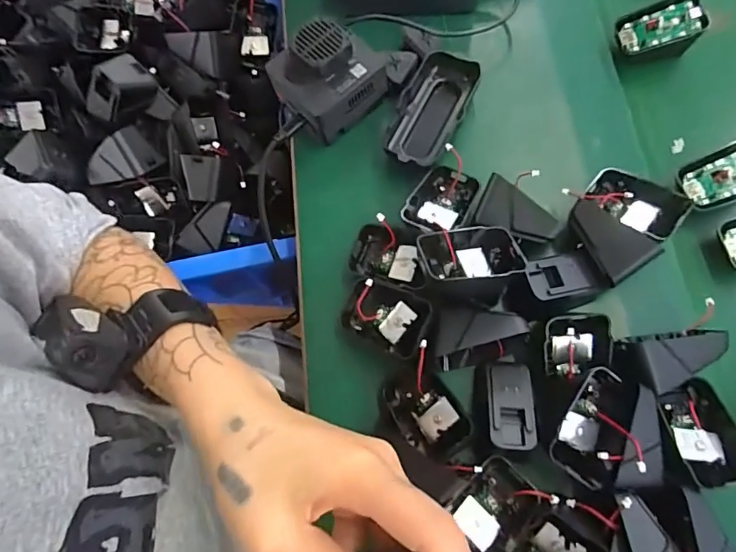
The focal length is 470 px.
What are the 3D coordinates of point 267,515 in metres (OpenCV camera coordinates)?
(-0.041, 0.100, 0.199)

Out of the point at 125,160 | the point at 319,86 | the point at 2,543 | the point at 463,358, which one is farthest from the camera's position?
the point at 125,160

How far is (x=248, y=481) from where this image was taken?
206 millimetres

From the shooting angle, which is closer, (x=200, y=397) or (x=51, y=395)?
(x=51, y=395)

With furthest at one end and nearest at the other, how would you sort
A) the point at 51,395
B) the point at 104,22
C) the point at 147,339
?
the point at 104,22, the point at 147,339, the point at 51,395

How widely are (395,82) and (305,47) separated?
8.2cm

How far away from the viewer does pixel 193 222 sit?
45.6 cm

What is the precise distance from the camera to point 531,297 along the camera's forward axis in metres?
0.33

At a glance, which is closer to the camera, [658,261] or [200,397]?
[200,397]

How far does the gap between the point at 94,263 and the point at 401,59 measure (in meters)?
0.30

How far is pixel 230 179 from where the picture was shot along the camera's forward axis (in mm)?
464

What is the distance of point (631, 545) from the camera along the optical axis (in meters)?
0.27

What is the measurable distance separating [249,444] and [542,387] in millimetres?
215

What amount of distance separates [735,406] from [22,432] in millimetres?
443

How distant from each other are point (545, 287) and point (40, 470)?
297mm

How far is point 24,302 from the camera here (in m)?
0.26

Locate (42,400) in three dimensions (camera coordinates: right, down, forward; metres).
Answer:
(-0.139, 0.053, 0.211)

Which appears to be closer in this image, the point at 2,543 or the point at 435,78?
the point at 2,543

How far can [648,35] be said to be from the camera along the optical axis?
15.98 inches

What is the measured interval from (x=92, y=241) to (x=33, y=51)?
35.2cm

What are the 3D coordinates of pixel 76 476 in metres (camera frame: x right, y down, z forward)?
(-0.123, 0.085, 0.208)

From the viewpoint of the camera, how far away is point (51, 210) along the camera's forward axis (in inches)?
11.66

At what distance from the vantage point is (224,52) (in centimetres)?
44.4
